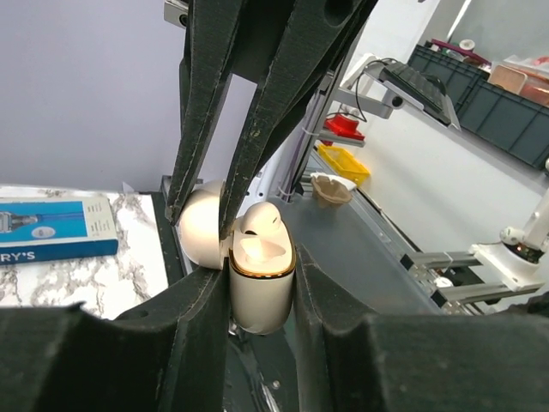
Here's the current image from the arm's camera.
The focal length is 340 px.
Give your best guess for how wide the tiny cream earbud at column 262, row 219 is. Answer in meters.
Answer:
0.015 meters wide.
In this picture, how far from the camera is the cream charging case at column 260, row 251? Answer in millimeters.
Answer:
I'd estimate 117 millimeters.
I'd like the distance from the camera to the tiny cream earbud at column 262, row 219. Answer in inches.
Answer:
It's about 5.0 inches away.
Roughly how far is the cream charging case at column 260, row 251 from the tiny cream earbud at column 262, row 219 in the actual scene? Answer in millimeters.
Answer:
It's about 15 millimeters.
